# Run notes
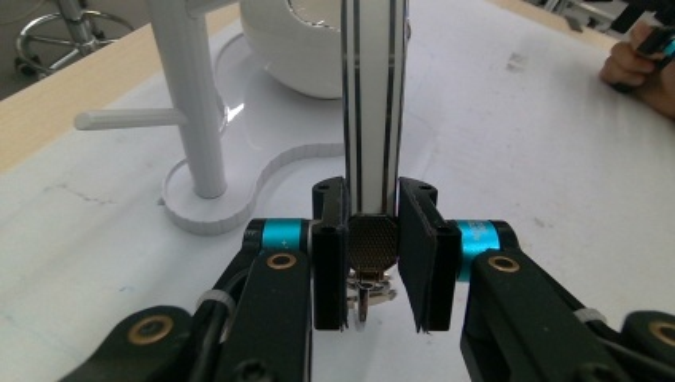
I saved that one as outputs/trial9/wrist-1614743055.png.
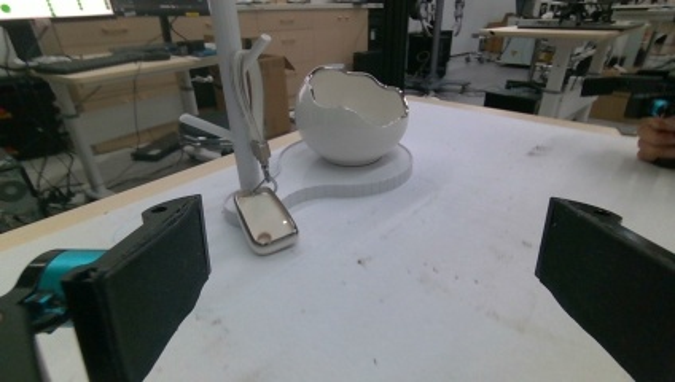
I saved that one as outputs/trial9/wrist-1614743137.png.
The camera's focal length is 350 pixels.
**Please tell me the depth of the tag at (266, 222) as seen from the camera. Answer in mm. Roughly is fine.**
I'd say 306 mm.

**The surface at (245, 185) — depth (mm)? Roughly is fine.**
About 328 mm from the camera.

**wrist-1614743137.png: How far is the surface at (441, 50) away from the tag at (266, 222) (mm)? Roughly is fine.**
Around 4175 mm.

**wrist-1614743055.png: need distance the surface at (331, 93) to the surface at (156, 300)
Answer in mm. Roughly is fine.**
Just about 185 mm.

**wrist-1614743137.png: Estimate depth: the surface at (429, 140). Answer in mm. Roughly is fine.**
Close to 523 mm.

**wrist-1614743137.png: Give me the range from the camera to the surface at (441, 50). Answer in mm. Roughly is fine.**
It's 3935 mm away.

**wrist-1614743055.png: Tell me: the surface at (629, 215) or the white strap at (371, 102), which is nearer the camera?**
I'd say the white strap at (371, 102).

